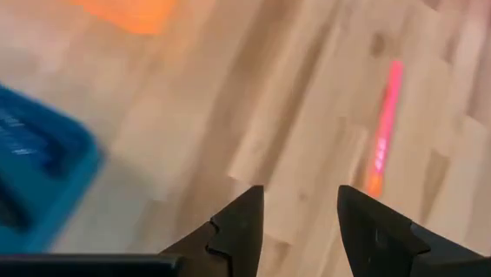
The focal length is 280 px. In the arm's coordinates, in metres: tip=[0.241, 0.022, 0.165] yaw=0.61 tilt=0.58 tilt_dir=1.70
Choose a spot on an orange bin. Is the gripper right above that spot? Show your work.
Orange bin: pixel (137, 10)
Where the gripper would land: (239, 197)
Offset right in the image ≈ -0.105 m
Offset up in the image ≈ 0.180 m
Image right, in the arm's axes = (cos(yaw), sin(yaw)) = (cos(0.61), sin(0.61)) = (0.820, 0.573)
Image up, in the arm's axes = (-sin(yaw), cos(yaw)) = (-0.573, 0.820)
Move = offset right × image right + offset up × image up = -0.105 × (0.820, 0.573) + 0.180 × (-0.573, 0.820) = (-0.189, 0.087) m
New position = tip + move = (0.241, 0.022) + (-0.189, 0.087) = (0.052, 0.109) m
Distance to move = √((-0.189)² + 0.087²) = 0.208 m
Lined up (within 0.02 m)? 0.208 ≥ 0.02, so no
